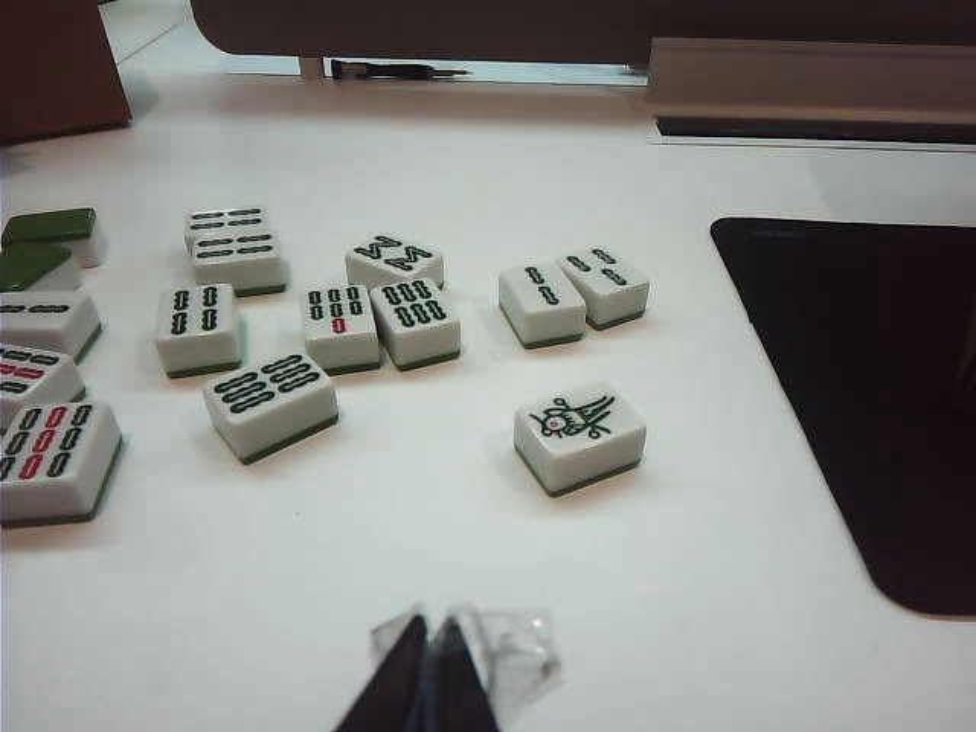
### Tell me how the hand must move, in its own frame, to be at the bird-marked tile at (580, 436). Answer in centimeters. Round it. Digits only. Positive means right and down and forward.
4, 7, 15

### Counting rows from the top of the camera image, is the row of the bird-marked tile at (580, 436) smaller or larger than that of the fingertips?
smaller

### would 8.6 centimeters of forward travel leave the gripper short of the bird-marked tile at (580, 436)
yep

